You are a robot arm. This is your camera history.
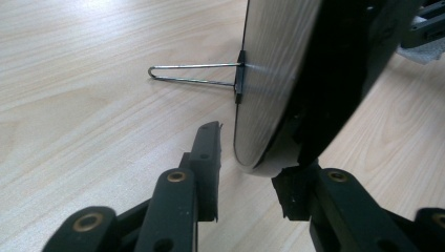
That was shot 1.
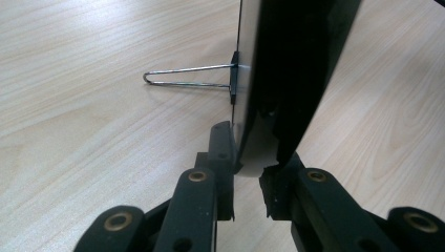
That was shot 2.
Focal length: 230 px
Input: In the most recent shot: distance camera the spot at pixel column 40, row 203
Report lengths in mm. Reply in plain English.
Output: About 131 millimeters.
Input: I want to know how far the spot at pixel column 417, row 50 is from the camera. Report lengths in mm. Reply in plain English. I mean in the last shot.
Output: It's 292 millimeters away.
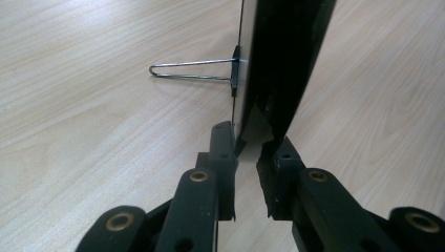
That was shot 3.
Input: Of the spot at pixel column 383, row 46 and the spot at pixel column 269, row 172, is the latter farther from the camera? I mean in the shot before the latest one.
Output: No
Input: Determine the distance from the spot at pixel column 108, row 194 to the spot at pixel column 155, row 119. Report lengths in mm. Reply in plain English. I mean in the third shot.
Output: About 62 millimeters apart.
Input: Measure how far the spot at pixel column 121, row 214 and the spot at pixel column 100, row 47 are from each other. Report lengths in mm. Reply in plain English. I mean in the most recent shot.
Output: approx 179 millimeters
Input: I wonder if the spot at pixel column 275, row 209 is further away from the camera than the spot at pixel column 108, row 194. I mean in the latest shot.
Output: No
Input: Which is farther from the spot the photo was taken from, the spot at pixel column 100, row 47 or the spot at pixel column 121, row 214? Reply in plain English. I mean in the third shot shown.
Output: The more distant is the spot at pixel column 100, row 47.
